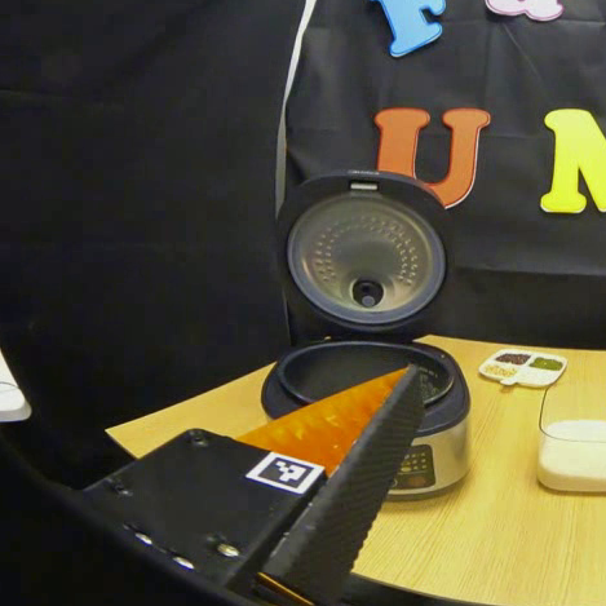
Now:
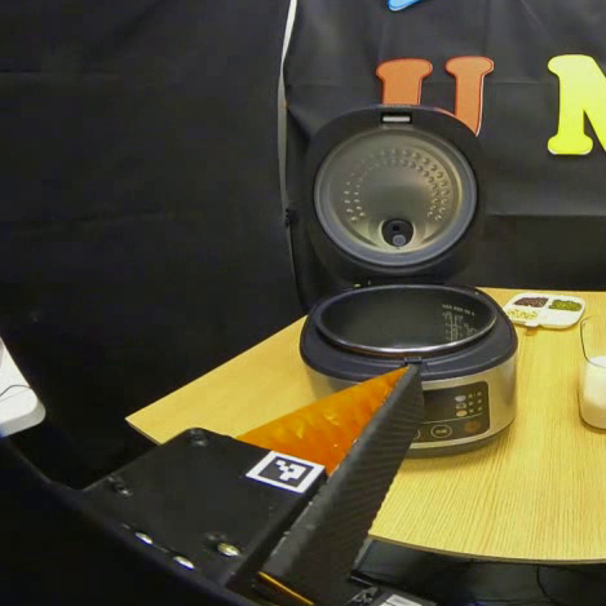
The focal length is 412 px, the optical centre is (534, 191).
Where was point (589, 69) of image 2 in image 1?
[586, 124]
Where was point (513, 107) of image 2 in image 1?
[508, 163]
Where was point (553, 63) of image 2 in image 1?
[550, 118]
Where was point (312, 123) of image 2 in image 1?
[308, 170]
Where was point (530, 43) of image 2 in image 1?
[528, 96]
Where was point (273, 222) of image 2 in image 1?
[267, 261]
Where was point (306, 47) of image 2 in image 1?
[308, 89]
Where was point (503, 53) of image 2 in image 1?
[500, 106]
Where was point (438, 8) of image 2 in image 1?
[438, 56]
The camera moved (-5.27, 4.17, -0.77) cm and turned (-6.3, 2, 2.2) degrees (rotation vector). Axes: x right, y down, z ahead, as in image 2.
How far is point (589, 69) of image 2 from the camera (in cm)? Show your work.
Match in image 1: (586, 124)
Lens distortion: too large to triangulate
Estimated depth ≈ 96.9 cm
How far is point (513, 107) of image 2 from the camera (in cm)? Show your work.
Match in image 1: (508, 163)
Lens distortion: too large to triangulate
Estimated depth ≈ 97.5 cm
